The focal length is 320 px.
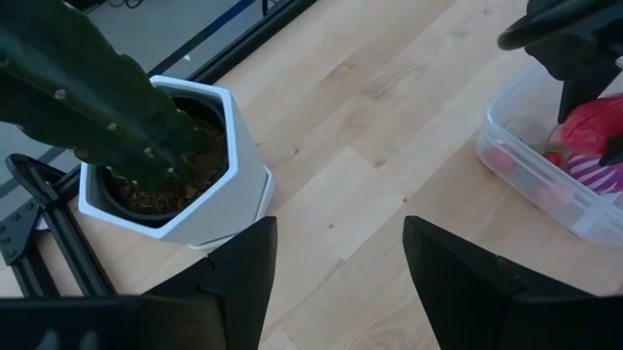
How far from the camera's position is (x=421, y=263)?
0.092 metres

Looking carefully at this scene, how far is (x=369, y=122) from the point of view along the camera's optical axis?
38.5cm

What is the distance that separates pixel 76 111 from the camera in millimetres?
162

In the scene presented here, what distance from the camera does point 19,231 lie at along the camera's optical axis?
0.380 meters

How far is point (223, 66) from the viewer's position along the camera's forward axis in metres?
0.439

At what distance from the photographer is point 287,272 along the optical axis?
0.334 metres

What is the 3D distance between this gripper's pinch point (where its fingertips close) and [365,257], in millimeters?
231

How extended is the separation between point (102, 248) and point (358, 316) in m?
0.310

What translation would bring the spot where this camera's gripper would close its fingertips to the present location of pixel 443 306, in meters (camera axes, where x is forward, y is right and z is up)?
(-0.029, 0.023, -0.014)

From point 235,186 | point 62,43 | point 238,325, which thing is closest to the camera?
point 238,325

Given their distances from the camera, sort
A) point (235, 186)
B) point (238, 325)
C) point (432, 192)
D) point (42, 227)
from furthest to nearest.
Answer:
1. point (42, 227)
2. point (432, 192)
3. point (235, 186)
4. point (238, 325)

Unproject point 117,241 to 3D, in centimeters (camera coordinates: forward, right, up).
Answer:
(37.7, -23.7, -7.7)

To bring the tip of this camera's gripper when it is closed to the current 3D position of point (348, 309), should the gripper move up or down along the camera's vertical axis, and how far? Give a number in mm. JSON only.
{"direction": "down", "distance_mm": 112}

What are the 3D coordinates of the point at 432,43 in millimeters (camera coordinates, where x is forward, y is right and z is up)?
(415, 157, 179)

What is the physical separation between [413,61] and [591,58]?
0.258 meters

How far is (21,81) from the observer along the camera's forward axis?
0.140 meters

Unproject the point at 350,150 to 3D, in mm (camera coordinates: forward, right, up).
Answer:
(375, 44, 33)

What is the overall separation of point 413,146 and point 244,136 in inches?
7.81

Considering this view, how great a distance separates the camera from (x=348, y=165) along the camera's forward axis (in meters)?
0.368

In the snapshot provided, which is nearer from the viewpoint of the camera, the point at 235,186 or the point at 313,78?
the point at 235,186

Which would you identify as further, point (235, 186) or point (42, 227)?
point (42, 227)

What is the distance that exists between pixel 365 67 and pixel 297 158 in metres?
0.156

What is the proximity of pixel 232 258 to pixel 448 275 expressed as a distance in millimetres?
53

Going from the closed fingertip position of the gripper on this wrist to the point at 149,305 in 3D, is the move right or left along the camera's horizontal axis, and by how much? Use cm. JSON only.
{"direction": "left", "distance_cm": 3.0}

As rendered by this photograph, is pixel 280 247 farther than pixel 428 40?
No

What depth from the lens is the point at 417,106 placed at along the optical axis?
384mm

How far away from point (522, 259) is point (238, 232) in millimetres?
289
